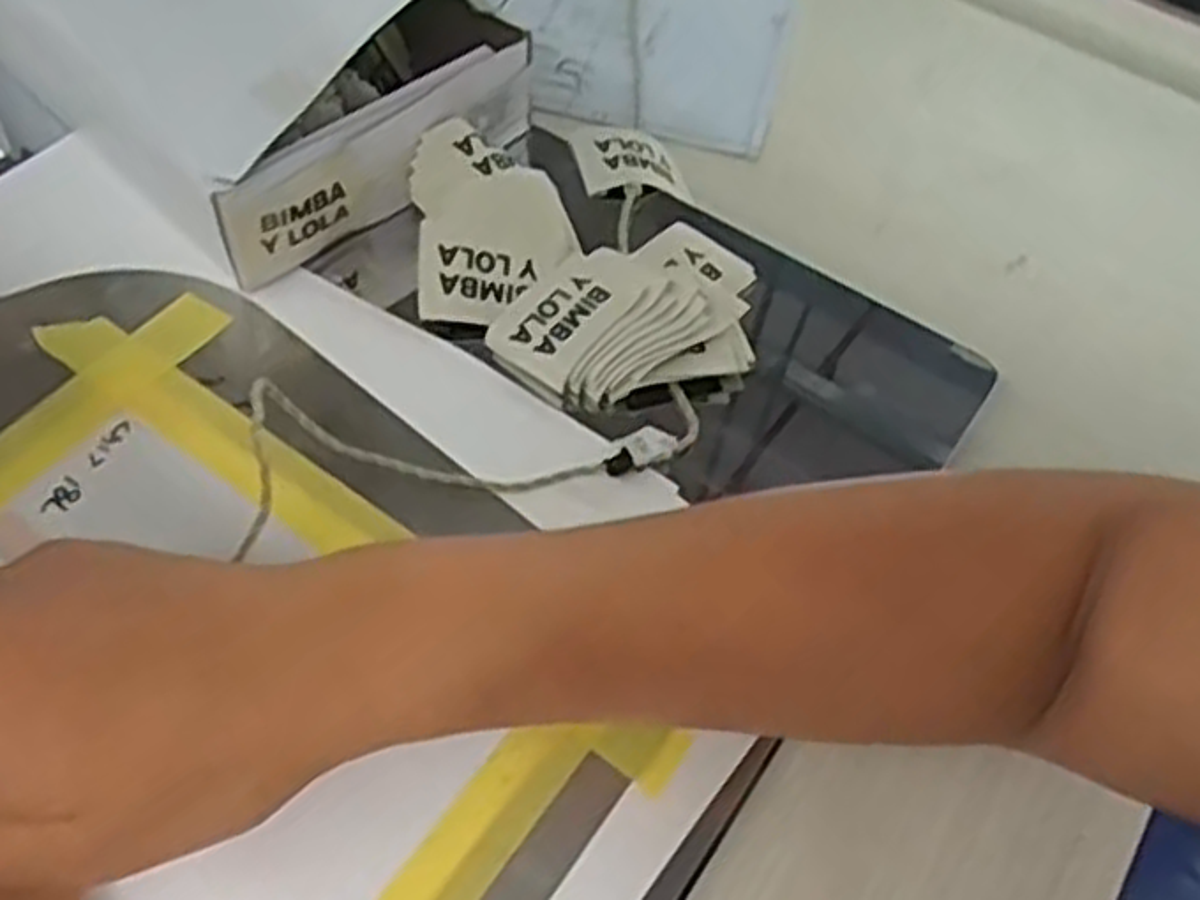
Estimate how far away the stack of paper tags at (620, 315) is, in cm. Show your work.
Opposite edges: (486, 344), (755, 276)
Physical size ≈ 10.9 cm
Size in the image = √((755 - 486)² + (344 - 276)²) = 277 px
Focal length ≈ 1150 px
Distance from the camera = focal length · physical size / size in the image = 1150 · 10.9 / 277 = 45.3 cm
